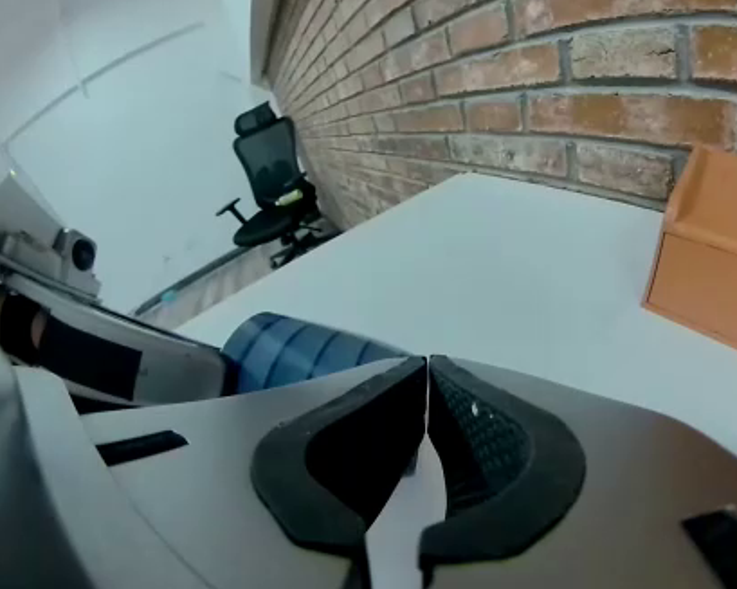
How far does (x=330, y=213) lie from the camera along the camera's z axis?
2.103 meters

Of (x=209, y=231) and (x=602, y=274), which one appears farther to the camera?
(x=209, y=231)

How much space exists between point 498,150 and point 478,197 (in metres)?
0.082

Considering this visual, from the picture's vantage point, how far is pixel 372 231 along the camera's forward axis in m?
0.361

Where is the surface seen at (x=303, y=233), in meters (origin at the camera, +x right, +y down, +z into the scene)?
(-0.538, -0.483, 2.199)

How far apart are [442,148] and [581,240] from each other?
330 millimetres

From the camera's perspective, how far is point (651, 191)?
6.45 inches

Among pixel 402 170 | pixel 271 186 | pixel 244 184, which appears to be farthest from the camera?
pixel 244 184

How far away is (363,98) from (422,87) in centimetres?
28.6

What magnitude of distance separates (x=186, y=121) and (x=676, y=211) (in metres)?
2.941

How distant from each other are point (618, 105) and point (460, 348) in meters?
0.266

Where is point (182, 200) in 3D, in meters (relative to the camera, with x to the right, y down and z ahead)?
(-1.743, -0.762, 2.253)

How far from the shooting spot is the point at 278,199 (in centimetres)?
186.0

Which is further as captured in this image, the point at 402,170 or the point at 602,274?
the point at 402,170

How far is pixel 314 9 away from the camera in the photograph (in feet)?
1.756

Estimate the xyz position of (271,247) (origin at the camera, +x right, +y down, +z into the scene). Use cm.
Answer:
(-91.8, -41.1, 252.8)

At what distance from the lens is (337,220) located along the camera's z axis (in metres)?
1.949

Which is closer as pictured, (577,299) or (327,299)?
(577,299)

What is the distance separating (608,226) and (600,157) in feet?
0.263

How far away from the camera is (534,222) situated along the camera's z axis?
0.795 feet

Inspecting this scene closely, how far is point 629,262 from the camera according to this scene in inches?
6.14

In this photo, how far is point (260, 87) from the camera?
193.0 cm

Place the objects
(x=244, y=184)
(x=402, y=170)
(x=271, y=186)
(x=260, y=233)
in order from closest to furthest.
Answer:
(x=402, y=170) < (x=260, y=233) < (x=271, y=186) < (x=244, y=184)
